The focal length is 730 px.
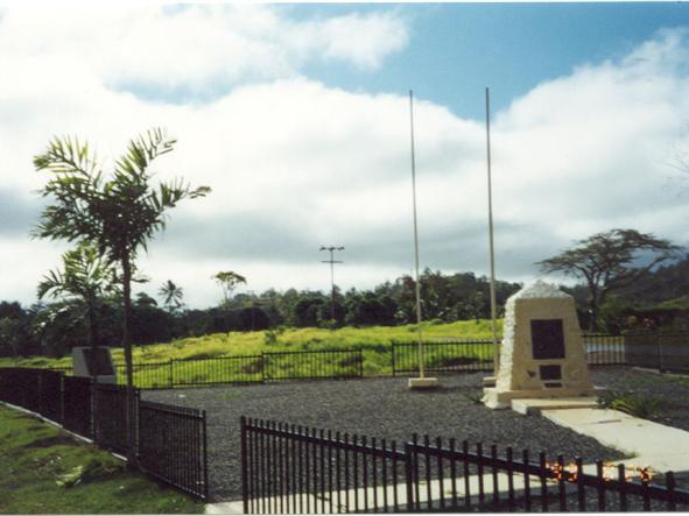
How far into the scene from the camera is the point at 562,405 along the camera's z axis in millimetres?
14716

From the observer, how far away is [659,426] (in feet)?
39.8

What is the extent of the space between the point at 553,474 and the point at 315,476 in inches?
106

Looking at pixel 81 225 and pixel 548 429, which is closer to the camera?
pixel 81 225

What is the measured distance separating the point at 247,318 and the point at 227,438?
146 ft

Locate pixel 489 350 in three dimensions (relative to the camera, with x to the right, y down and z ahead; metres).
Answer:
(6.60, 4.21, 33.41)

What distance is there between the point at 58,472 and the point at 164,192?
478 centimetres

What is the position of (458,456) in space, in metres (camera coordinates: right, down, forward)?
(0.75, 1.31, 4.82)

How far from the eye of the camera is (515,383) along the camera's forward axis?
15987 millimetres

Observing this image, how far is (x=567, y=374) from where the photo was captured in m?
16.1

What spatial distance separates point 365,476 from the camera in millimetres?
5516

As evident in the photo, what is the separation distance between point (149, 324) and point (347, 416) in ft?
73.4

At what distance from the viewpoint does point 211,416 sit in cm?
1638

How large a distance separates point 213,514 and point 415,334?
3353 centimetres

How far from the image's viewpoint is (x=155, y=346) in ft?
128

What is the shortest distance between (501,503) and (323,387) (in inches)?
619

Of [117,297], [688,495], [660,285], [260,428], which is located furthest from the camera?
[660,285]

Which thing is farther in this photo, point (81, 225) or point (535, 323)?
point (535, 323)

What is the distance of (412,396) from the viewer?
724 inches

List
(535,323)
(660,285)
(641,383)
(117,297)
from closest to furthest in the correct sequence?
(117,297) < (535,323) < (641,383) < (660,285)

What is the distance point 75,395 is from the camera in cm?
1425

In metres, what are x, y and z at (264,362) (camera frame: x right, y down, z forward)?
(-3.24, 4.23, 29.39)

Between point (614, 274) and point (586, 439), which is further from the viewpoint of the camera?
point (614, 274)
